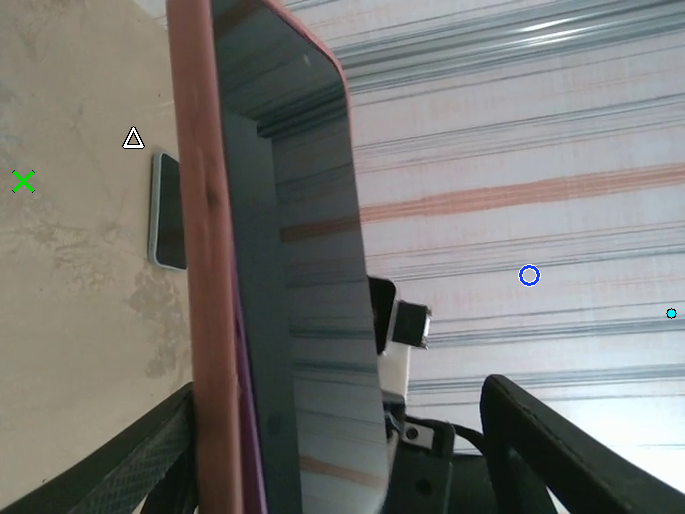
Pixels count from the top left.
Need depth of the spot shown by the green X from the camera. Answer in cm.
35.5

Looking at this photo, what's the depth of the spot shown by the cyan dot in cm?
62.7

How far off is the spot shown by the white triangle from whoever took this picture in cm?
50.2

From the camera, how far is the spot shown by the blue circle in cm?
67.0

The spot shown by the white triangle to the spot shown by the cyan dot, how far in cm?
79.9

